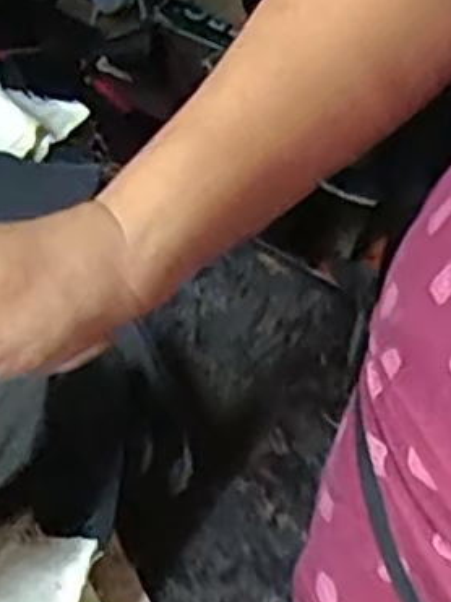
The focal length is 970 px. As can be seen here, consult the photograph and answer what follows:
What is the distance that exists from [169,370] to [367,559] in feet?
0.466

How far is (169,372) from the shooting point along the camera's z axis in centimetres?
45.3

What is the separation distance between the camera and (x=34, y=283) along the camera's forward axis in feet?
0.986

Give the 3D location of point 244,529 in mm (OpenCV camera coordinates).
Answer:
(8, 101, 430)

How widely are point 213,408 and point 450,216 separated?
0.161 meters

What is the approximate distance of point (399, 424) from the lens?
1.016ft

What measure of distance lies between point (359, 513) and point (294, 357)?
126 mm

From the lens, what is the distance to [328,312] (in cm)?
48.3

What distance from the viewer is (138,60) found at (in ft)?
3.472

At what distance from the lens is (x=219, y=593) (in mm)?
415

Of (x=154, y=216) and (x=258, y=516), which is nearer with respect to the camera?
(x=154, y=216)

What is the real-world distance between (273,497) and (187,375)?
0.223 feet

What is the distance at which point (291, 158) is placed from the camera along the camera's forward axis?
344 millimetres

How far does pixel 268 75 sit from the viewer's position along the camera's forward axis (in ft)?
1.113

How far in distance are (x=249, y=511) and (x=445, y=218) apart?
0.166 metres

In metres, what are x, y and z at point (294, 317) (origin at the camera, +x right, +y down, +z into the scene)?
(0.033, 0.008, 0.480)

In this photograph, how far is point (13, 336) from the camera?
0.302 meters

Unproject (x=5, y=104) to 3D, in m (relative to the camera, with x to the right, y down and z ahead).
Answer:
(-0.122, -0.109, 0.525)
